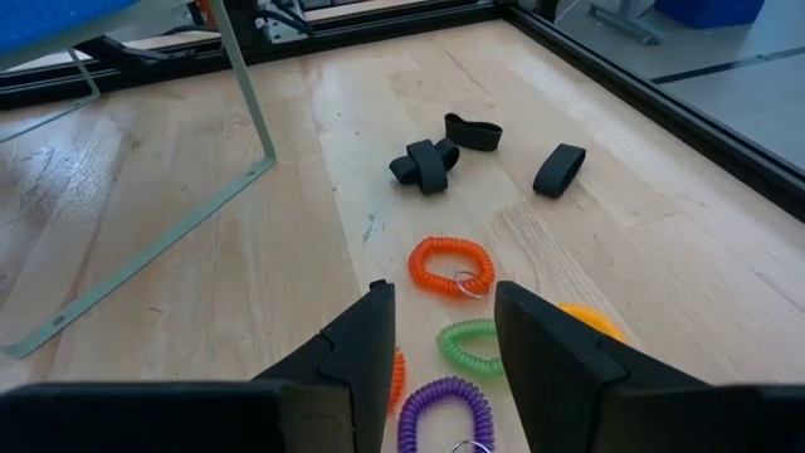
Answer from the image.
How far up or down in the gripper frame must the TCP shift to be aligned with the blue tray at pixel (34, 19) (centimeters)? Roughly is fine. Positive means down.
-8
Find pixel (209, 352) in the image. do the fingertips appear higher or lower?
higher
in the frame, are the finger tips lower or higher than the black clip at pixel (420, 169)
lower
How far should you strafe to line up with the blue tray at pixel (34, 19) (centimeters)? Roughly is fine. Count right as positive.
-18
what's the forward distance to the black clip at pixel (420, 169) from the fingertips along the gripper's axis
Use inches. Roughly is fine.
9
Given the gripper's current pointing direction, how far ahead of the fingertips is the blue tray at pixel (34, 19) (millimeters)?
110
